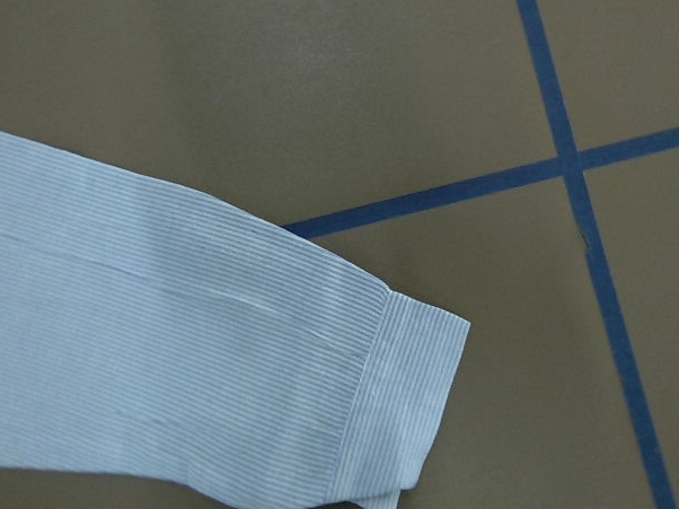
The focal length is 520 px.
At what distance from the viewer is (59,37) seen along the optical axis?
283mm

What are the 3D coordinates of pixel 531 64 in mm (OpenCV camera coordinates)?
(99, -98, 268)

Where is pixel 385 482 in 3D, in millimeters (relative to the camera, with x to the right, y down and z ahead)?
(22, 109, 250)

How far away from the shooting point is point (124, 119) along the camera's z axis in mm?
278

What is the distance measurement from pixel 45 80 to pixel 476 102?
23.0 centimetres

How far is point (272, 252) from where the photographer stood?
25.6cm

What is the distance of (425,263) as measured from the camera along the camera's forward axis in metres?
0.266

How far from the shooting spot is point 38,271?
0.274 m

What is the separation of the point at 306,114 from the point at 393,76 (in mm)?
49

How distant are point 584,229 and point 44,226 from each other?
0.914 feet

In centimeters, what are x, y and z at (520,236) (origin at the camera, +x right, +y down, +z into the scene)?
(9.2, -0.9, 26.4)

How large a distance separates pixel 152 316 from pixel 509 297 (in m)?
0.181

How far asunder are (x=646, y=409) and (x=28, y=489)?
1.040ft

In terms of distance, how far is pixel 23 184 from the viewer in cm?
27.6

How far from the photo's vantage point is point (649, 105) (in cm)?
26.4

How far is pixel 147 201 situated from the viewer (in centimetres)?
26.9

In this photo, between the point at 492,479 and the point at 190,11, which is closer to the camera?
the point at 492,479

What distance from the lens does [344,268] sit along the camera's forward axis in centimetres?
25.6

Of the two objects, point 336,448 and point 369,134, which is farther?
point 369,134

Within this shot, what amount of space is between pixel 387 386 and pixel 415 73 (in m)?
0.160

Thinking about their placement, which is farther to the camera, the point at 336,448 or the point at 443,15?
the point at 443,15
